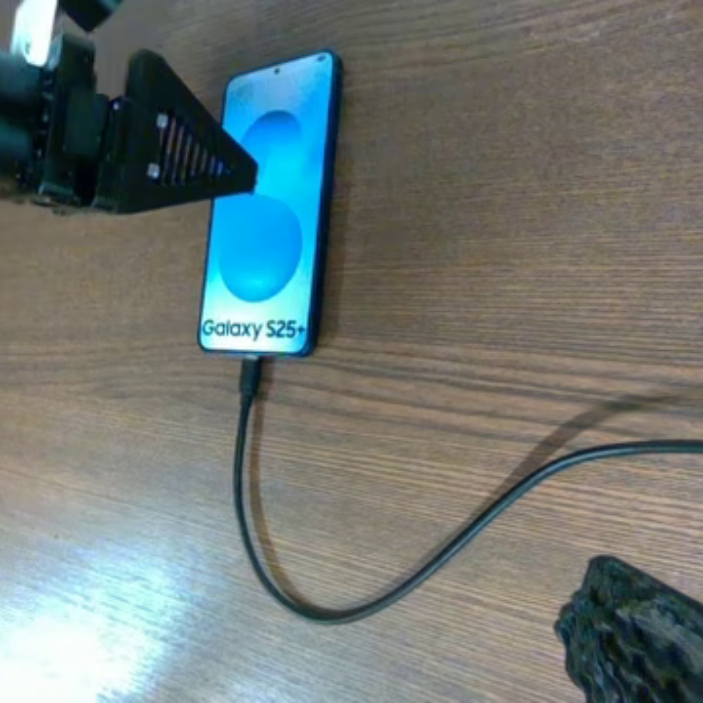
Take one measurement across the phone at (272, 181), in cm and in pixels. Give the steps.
Real span ≈ 15.9 cm
Edges: (256, 355), (283, 63)
Span in pixels = √((283 - 256)² + (355 - 63)²) = 293 px
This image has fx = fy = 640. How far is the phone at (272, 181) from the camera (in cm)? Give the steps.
Distance from the camera = focal length × real span / span in pixels = 640 × 15.9 / 293 = 34.7 cm
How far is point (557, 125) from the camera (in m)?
0.268
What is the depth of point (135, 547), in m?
0.376
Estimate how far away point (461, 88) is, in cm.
29.5
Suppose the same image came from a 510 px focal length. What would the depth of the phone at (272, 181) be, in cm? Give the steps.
Distance from the camera = focal length × real span / span in pixels = 510 × 15.9 / 293 = 27.7 cm
